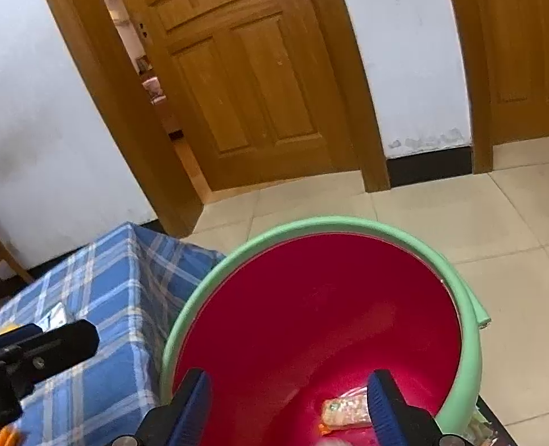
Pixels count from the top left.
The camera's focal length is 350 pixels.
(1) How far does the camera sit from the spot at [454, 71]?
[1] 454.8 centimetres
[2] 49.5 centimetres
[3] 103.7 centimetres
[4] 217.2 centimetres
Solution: 3
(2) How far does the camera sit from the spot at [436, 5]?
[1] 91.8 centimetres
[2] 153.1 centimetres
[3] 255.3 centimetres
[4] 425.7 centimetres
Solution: 1
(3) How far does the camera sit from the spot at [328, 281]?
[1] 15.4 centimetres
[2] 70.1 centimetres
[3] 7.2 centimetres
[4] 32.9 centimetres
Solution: 4
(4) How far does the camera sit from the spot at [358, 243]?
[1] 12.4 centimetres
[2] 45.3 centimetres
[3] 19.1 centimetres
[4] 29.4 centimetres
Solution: 4
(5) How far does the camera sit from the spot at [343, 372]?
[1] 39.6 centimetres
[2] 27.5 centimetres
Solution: 1
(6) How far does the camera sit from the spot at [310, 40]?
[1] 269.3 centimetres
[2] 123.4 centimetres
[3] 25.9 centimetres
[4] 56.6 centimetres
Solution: 2
